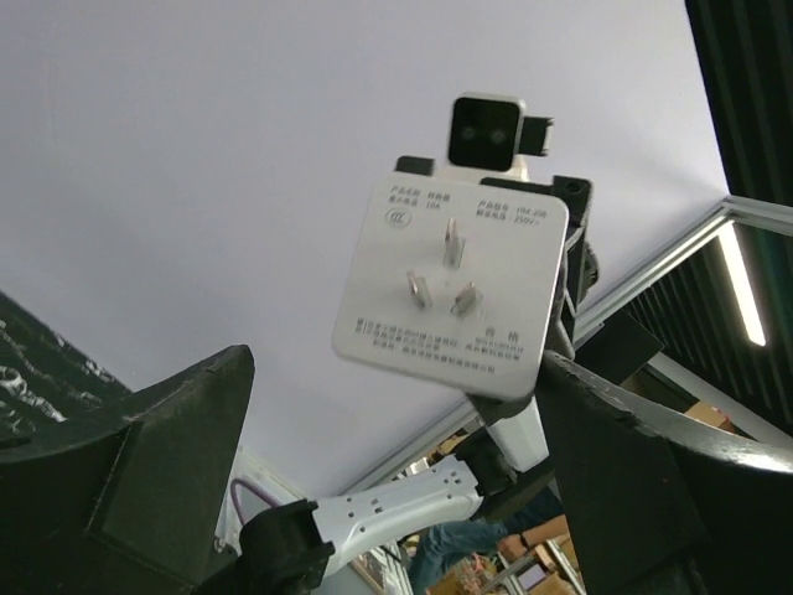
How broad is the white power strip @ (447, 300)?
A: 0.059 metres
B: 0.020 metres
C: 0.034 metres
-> A
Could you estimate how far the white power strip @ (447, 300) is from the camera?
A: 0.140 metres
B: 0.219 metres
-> A
